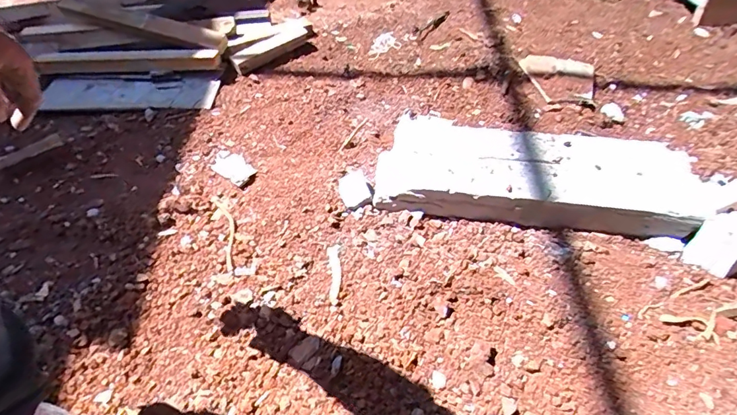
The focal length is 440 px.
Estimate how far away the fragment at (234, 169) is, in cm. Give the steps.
Endpoints: (215, 155), (250, 178)
Physical span ≈ 9.4 cm
Span in pixels = √((250 - 215)² + (178 - 155)²) = 42 px
Depth = focal length × physical span / span in pixels = 440 × 9.4 / 42 = 98.5 cm
